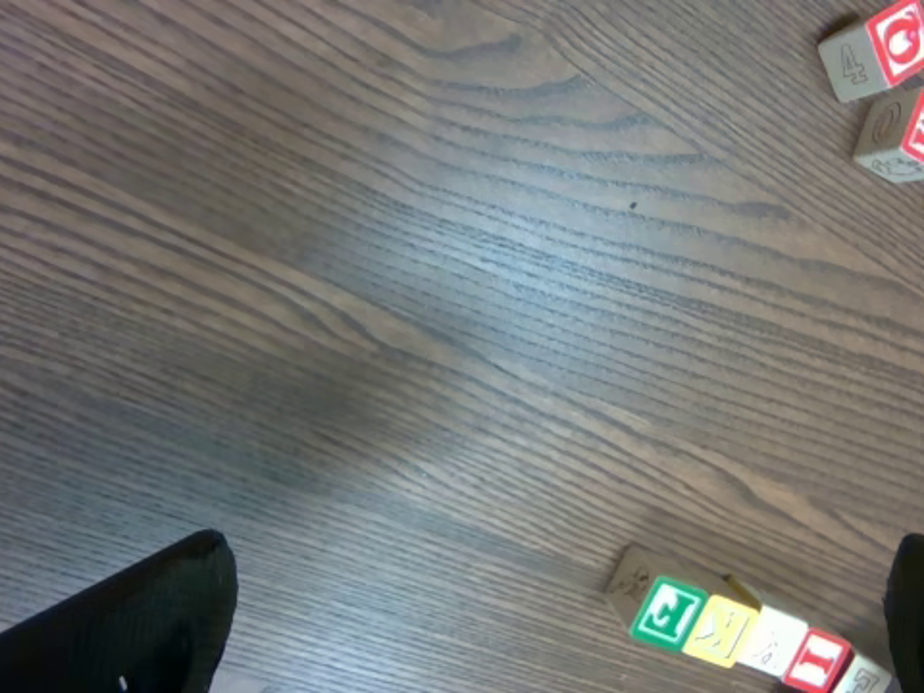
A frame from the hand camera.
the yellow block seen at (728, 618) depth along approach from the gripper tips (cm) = 12.8
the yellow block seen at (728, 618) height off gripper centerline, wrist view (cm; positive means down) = 16.1
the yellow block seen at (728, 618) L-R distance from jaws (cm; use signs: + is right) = 7.9
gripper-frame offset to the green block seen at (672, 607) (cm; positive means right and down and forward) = 5.2, 14.9, 12.4
